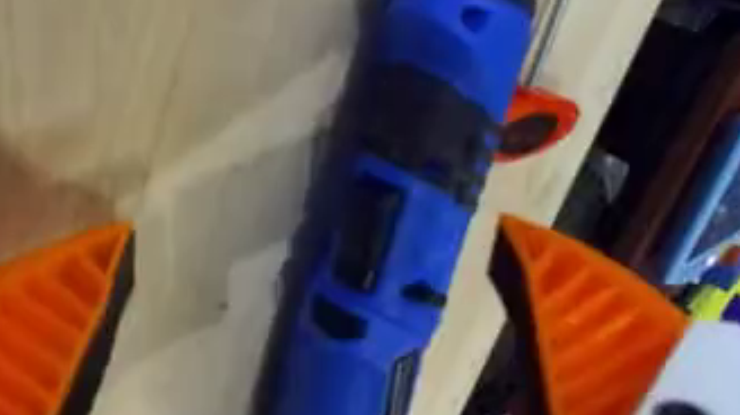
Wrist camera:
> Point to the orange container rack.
No orange container rack visible
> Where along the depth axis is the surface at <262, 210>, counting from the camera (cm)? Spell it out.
Twenty-four centimetres
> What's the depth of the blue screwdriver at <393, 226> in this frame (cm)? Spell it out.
Twenty-two centimetres
